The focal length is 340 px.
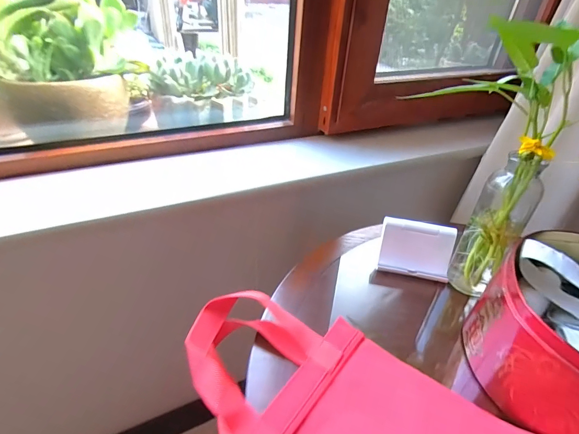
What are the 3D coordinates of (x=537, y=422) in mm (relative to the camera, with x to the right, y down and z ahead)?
(222, 184, 311)

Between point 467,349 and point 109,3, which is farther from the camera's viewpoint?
point 109,3

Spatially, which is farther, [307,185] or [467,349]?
[307,185]

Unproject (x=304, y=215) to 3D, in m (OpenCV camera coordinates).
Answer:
(0.027, -0.004, 0.628)

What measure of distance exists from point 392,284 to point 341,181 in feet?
0.676

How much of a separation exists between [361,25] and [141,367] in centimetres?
109.6

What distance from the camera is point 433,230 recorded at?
47.8 cm

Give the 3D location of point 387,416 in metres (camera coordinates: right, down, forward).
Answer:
(0.093, 0.188, 0.326)

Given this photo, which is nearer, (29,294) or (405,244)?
(405,244)

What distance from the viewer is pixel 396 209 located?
0.694 metres

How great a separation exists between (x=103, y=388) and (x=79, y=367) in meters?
0.128

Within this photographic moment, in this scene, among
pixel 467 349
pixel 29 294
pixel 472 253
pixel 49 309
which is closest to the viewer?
pixel 467 349

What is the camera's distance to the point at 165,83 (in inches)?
25.16

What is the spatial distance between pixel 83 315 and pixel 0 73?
1.881 ft

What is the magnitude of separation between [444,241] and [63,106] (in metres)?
0.607

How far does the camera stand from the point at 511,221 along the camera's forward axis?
15.89 inches

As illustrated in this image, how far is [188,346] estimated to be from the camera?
355 mm

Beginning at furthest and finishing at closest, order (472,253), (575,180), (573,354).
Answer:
(575,180) → (472,253) → (573,354)

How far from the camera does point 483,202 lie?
41.6 cm

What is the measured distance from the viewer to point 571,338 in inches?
13.26

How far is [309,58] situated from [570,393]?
0.580m

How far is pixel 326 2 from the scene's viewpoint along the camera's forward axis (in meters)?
0.573

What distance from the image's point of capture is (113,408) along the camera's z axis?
1.019 meters
